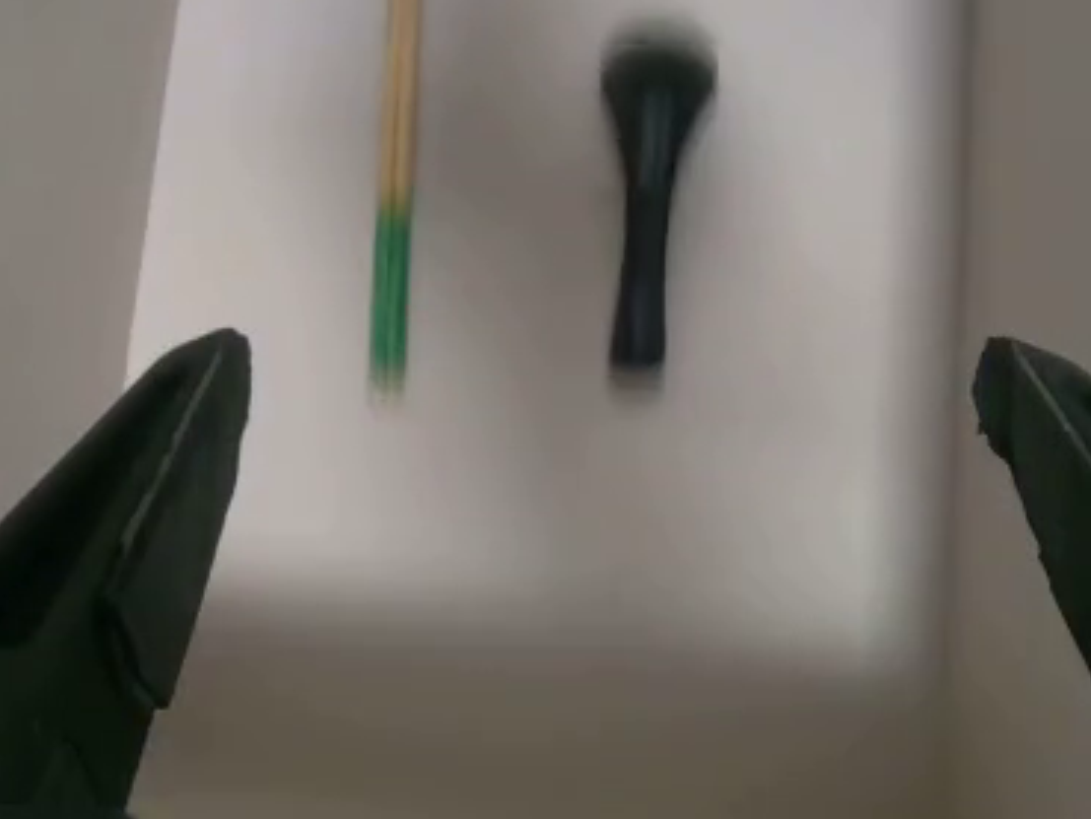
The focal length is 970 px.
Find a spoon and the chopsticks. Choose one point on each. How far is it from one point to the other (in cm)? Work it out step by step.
Spoon: pixel (646, 196), depth: about 38.9 cm
Chopsticks: pixel (394, 137), depth: about 40.5 cm
Offset across the image: about 10.7 cm
Depth offset = 40.5 - 38.9 = 1.6 cm
Distance = sqrt(offset across the image^2 + depth offset^2) = sqrt(10.7^2 + 1.6^2) = 10.8 cm
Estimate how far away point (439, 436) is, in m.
0.394
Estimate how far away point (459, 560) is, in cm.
38.6
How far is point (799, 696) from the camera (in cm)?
37.4
